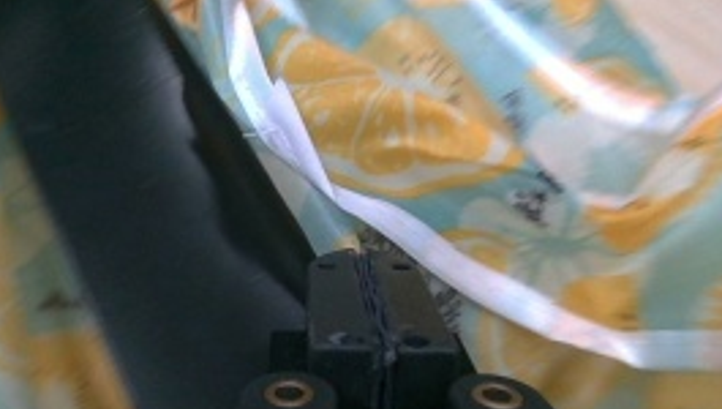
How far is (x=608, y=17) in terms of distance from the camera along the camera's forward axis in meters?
0.24

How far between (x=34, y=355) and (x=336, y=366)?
0.12 meters

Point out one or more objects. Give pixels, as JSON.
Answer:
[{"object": "dark box", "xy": [91, 200]}]

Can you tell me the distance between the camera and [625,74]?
8.89 inches

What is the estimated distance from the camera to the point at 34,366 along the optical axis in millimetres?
153

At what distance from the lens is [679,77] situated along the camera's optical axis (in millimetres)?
231

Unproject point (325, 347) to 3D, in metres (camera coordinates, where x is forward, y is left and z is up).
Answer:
(0.075, 0.005, -0.019)

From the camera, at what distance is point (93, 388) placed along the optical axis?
15.6cm

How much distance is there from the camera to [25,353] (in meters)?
0.15

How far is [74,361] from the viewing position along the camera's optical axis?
15.8 centimetres

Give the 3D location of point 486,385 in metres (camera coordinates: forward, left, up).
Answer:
(0.072, -0.015, -0.022)

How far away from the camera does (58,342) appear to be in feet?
0.52
